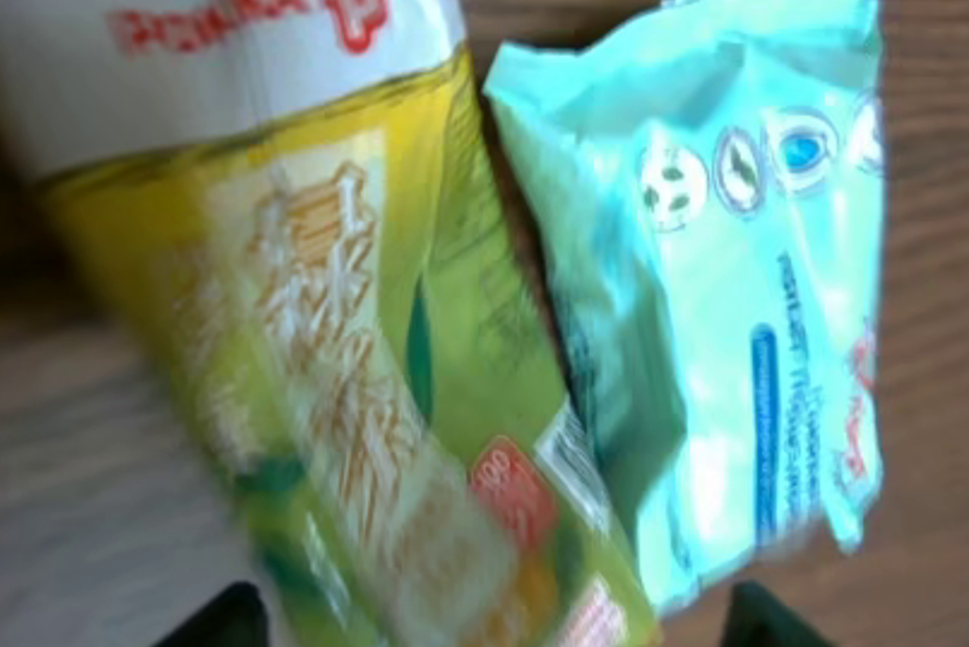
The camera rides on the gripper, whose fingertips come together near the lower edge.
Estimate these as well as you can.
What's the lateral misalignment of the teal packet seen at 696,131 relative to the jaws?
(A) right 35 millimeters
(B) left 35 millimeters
(A) right 35 millimeters
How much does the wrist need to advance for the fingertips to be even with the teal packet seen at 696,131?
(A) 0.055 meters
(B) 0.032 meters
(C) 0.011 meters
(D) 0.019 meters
(A) 0.055 meters
